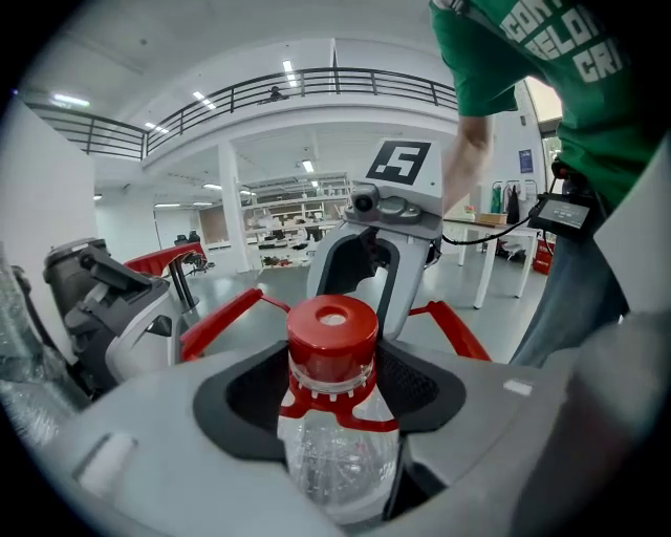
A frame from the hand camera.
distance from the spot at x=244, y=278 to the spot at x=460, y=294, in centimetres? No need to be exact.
It's about 263 cm.

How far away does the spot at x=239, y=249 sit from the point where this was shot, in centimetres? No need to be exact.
I'd say 249 cm.

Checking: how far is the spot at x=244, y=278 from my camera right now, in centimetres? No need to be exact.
It's 186 cm away.

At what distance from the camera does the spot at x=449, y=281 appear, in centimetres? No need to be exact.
Around 184 cm.

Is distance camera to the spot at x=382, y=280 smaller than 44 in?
No

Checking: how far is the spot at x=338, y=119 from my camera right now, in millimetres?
It's about 1890 mm away.

